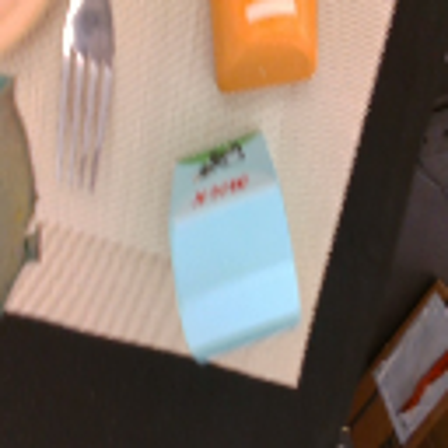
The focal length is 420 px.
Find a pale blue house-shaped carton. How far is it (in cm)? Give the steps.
Location: (232, 260)
Edge pixels: (173, 256), (287, 237)
Size in the image = √((287 − 173)² + (256 − 237)²) = 116 px
True size ≈ 5.4 cm
Depth = focal length × true size ÷ size in the image = 420 × 5.4 ÷ 116 = 19.6 cm
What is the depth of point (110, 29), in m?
0.22
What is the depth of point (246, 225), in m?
0.20
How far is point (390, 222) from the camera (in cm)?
25.0
